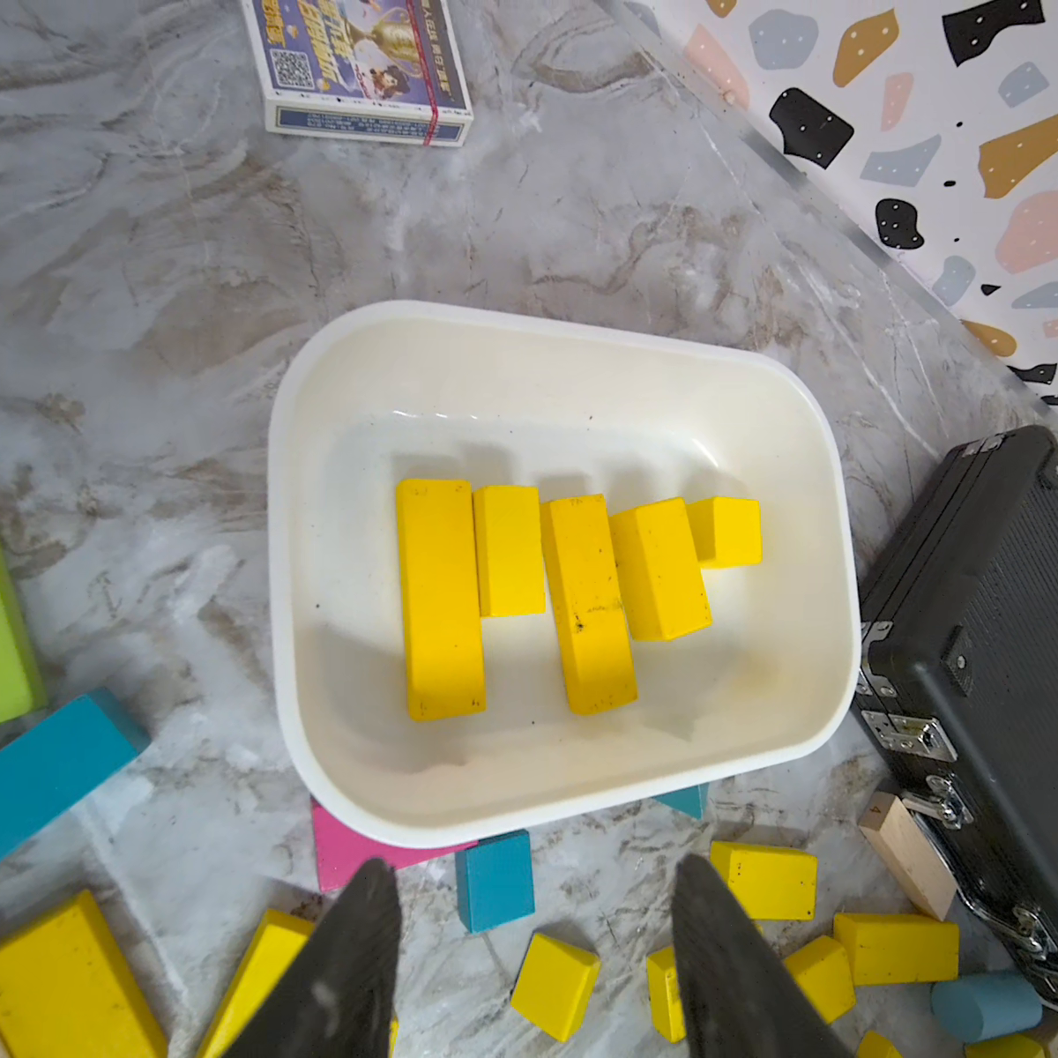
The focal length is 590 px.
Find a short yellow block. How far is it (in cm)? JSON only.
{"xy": [558, 972], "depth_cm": 24.3}
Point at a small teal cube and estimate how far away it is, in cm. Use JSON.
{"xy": [493, 868], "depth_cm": 23.4}
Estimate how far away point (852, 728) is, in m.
0.347
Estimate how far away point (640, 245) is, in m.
0.315
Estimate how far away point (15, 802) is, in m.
0.168
